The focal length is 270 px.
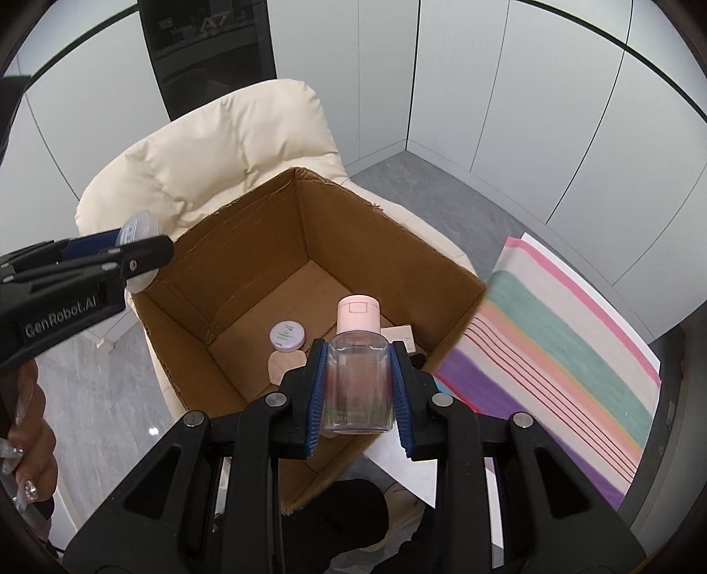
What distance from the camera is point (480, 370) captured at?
1.212 ft

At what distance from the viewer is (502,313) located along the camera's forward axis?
41.7 cm

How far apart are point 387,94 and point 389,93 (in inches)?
0.71

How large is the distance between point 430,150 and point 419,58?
0.527m

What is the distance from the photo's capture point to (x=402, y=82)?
107.2 centimetres

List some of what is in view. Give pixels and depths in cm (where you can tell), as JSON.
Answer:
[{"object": "small round jar", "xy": [287, 337], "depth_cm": 41.8}, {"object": "clear bottle", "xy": [357, 389]}, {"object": "striped cloth", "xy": [561, 353], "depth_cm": 37.1}]

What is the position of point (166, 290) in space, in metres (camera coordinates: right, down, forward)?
(-0.249, 0.014, 0.301)

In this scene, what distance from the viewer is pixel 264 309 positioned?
470mm

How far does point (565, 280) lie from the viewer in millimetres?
450

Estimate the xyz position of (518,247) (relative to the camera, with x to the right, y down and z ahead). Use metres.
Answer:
(0.343, -0.069, 0.494)

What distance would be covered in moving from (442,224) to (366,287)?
0.842 m

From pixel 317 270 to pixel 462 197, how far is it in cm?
103.2

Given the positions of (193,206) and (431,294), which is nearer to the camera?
(431,294)

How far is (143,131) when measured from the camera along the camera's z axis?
0.518 meters

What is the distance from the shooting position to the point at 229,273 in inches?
15.40

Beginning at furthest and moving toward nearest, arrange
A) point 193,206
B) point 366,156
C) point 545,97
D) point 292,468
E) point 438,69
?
point 366,156 > point 438,69 > point 545,97 > point 193,206 > point 292,468

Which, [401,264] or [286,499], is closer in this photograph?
[286,499]

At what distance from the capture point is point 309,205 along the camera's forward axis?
39.4 cm
